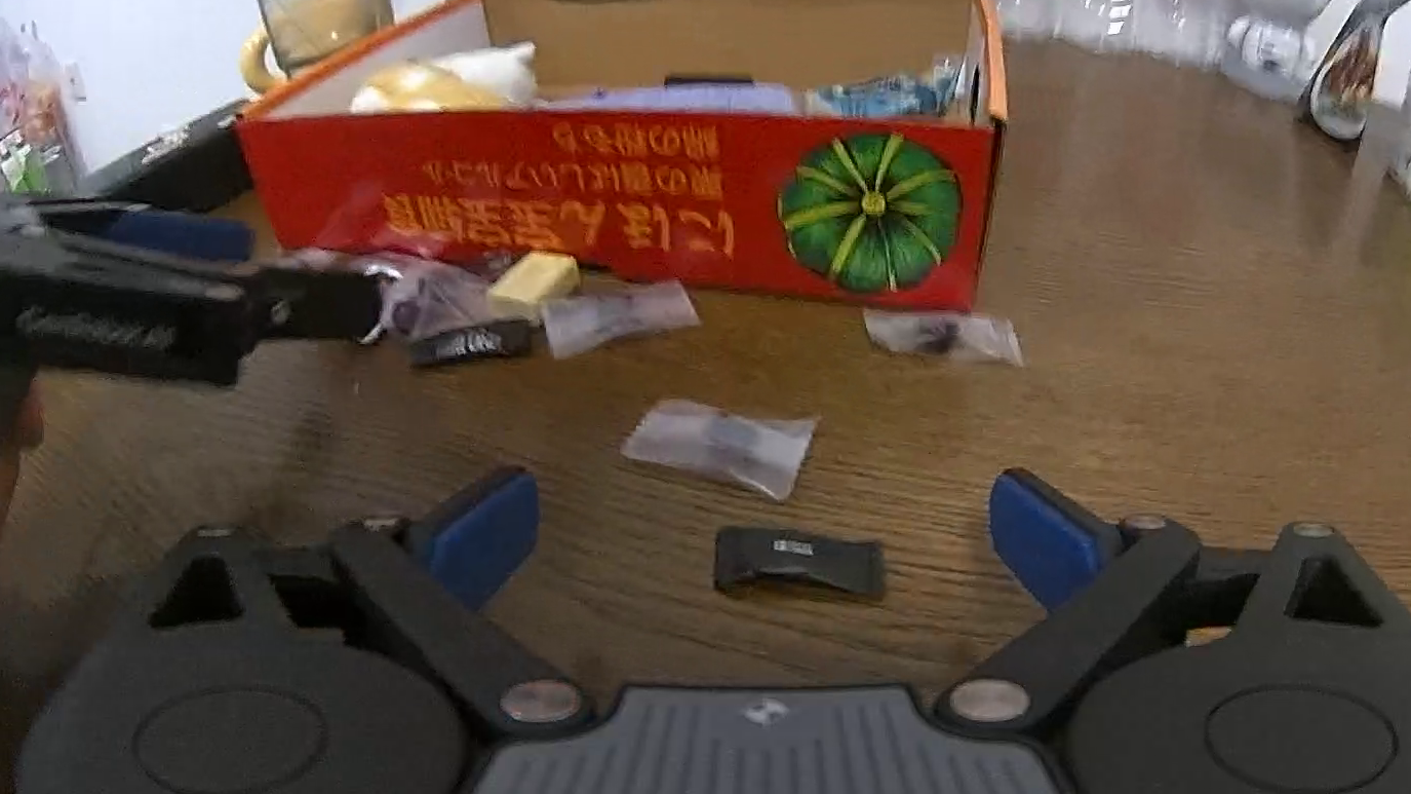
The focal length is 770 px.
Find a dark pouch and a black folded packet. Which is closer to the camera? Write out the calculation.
Dark pouch: at (1367, 48), depth ~ 36.8 cm
Black folded packet: at (797, 563), depth ~ 17.2 cm
Compare the depths: 17.2 < 36.8
Closer to the camera: black folded packet
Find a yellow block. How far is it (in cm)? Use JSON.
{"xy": [531, 279], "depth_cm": 26.7}
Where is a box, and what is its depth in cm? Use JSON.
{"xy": [623, 201], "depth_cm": 26.0}
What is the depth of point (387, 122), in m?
0.261
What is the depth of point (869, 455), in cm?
20.8
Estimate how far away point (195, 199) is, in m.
0.355
